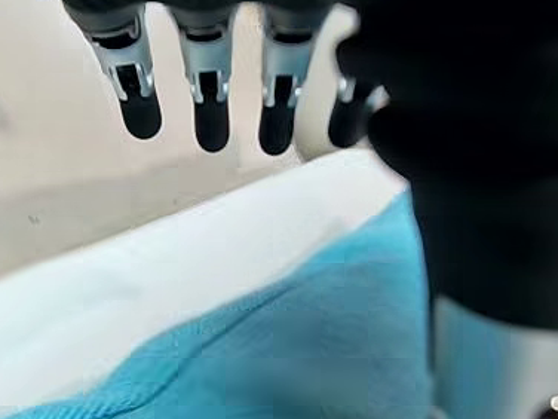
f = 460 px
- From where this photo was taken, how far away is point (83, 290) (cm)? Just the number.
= 21.3
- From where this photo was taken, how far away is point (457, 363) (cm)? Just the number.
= 7.0
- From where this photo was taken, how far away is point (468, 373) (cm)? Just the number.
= 7.0
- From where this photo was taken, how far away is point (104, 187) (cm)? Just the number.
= 29.2
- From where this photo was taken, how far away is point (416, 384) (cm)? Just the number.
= 14.4
